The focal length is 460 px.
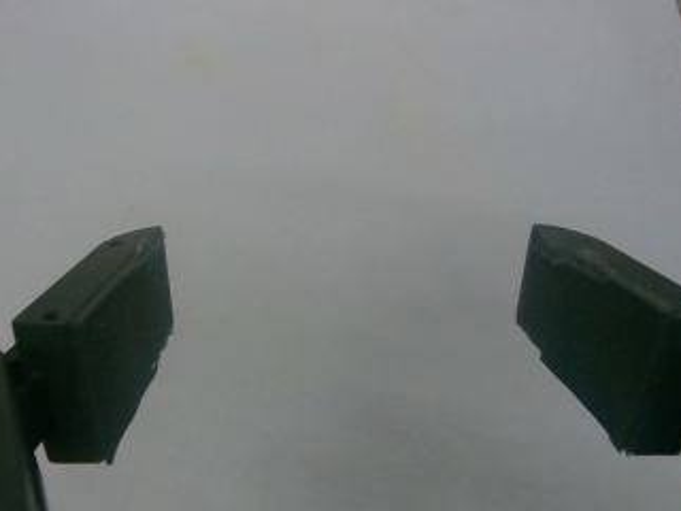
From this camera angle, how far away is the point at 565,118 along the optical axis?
21.0cm

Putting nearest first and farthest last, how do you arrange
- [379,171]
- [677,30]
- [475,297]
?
[475,297], [379,171], [677,30]

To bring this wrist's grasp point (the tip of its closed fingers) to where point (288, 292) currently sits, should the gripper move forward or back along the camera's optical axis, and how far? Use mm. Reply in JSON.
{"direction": "forward", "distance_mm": 47}

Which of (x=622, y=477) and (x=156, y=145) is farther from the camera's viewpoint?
(x=156, y=145)

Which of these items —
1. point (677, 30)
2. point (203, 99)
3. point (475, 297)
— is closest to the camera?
point (475, 297)

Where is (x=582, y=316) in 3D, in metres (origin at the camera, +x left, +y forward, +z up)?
(-0.043, 0.085, -0.011)

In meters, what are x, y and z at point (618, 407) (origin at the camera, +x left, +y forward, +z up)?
(-0.045, 0.078, -0.025)

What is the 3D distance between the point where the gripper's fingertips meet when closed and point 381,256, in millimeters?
58

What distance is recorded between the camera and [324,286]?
0.162 meters

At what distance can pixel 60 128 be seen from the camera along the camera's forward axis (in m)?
0.201

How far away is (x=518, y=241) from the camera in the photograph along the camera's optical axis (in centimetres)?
17.4

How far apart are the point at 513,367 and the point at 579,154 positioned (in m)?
0.102

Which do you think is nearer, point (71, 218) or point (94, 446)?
point (94, 446)

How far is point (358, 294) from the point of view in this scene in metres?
0.160

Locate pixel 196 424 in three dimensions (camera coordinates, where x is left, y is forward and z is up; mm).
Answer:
(43, 134, -50)

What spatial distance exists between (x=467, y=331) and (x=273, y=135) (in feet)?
0.378

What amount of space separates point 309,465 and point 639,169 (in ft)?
0.566

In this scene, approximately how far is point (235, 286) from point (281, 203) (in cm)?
4.0

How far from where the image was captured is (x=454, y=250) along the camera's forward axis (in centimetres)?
17.1

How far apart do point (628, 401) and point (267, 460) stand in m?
0.093

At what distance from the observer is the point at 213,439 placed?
5.22 inches

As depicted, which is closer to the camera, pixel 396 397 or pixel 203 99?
pixel 396 397

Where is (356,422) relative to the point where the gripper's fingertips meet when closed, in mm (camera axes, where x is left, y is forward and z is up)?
(-3, 25, -43)

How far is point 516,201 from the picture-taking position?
185mm

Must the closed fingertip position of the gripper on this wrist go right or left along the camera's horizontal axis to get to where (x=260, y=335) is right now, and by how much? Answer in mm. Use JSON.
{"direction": "left", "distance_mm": 28}

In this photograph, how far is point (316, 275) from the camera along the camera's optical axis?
16.4cm
